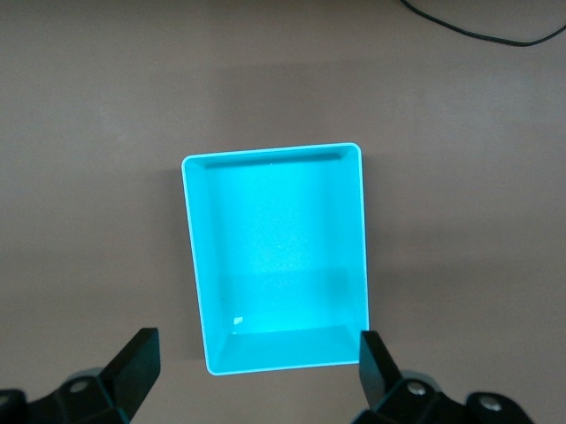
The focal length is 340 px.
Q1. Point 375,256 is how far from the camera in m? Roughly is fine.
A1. Close to 0.58 meters.

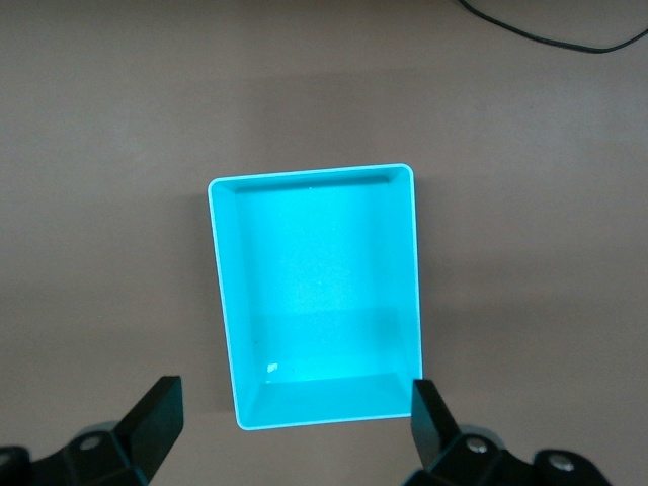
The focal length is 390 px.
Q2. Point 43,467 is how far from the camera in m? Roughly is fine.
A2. Close to 0.10 meters.

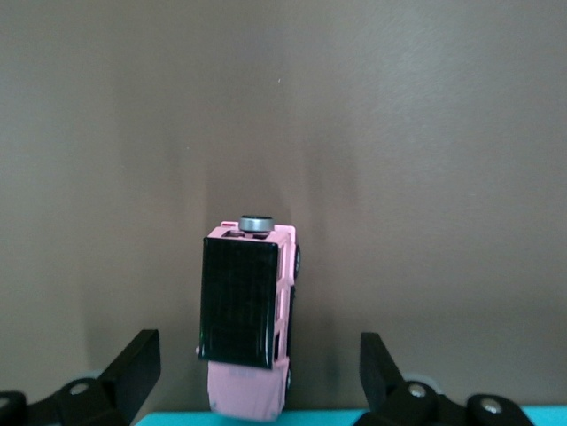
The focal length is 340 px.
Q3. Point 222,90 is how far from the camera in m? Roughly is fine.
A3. Close to 0.23 meters.

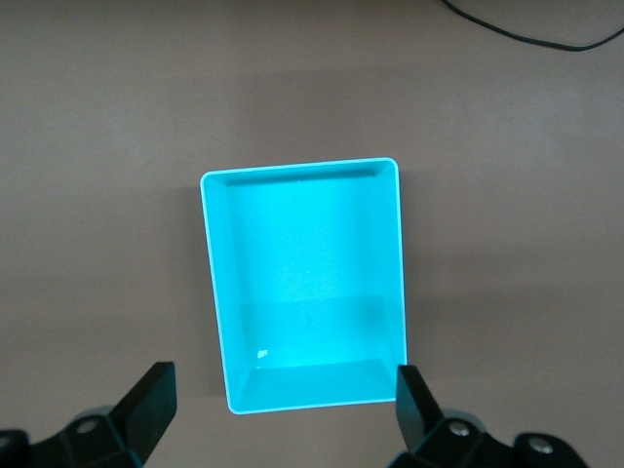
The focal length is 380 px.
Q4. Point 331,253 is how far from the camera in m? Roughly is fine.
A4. Close to 0.57 meters.

